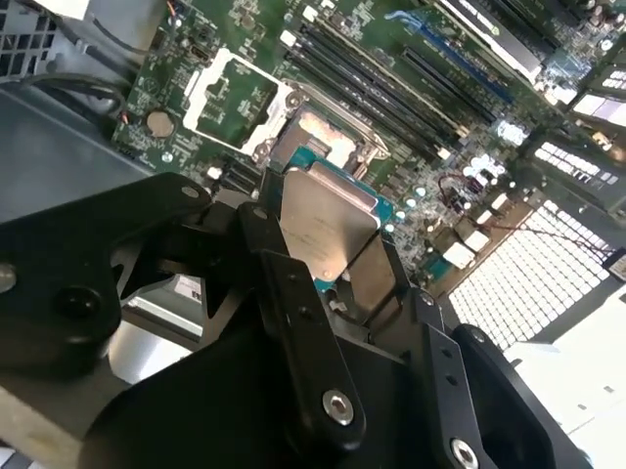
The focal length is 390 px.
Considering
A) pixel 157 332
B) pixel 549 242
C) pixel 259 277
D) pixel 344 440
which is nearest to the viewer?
pixel 344 440

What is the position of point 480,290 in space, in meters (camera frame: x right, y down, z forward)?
(0.134, 0.045, 0.307)

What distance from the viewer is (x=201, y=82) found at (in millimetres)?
261

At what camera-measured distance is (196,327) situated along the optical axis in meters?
0.213

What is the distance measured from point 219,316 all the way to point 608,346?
1.710 ft

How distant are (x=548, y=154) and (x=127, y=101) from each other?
32.5cm

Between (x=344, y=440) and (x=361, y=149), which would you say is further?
(x=361, y=149)

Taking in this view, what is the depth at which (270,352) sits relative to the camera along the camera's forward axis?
7.4 centimetres

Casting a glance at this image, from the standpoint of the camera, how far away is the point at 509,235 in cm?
31.0

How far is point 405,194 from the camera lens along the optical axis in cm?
33.1

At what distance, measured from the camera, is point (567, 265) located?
249mm

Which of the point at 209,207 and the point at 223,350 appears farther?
the point at 209,207

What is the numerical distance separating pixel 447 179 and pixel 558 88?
10.3 centimetres

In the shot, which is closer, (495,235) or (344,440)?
(344,440)

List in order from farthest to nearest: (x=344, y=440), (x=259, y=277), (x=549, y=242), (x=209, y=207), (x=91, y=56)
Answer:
(x=91, y=56), (x=549, y=242), (x=209, y=207), (x=259, y=277), (x=344, y=440)

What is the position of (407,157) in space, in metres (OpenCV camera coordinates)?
(0.078, -0.062, 0.316)

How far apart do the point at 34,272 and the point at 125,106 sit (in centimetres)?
28.1

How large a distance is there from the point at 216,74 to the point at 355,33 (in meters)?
0.103

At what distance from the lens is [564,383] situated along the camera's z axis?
1.565 feet

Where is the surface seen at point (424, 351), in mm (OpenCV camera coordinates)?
(26, 27, 88)

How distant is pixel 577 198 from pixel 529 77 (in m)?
0.094

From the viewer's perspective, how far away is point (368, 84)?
11.39 inches

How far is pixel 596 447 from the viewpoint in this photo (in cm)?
54.0
